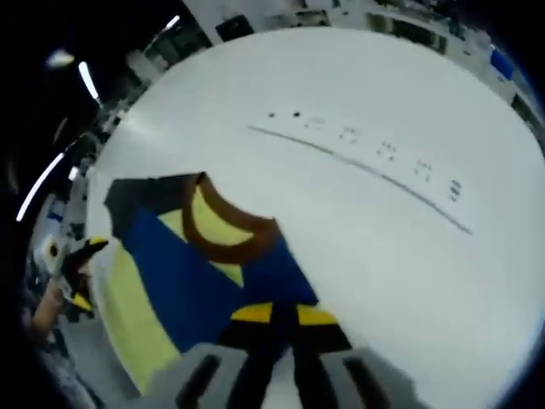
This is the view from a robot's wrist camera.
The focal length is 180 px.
Query: Which of these is closer to the viewer: the spot at (185,195) or the spot at (179,333)?
Result: Should be the spot at (179,333).
Query: Range to the brown collar at (226,234)? No need to be exact.
Result: 17 centimetres or so.
Query: Depth check: is the spot at (220,314) in front of the spot at (240,141) from the camera's point of view? Write 1 for yes and 0 for no.
Result: 1
Query: What's the camera's distance to the spot at (344,180)? No need to be exact.
Result: About 16 centimetres.
Query: How far from the camera would you say the spot at (325,242) is? No need to be exact.
Result: I'd estimate 15 centimetres.
